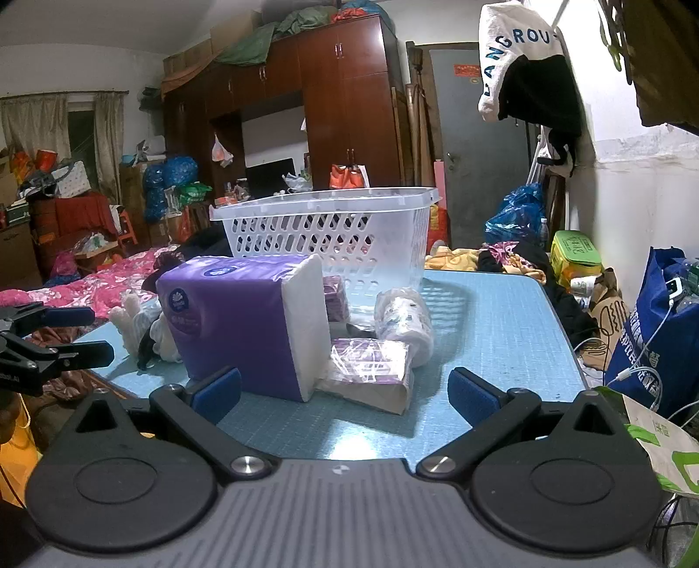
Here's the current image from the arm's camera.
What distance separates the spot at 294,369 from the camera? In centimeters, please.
21.4 centimeters
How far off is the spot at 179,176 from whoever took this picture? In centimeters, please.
285.9 centimeters
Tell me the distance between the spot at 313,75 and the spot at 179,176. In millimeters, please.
1646 millimeters
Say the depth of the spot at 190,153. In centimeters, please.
309.9 centimeters
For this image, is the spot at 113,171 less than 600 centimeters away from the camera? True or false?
True
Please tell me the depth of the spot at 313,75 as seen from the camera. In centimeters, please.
235.4 centimeters
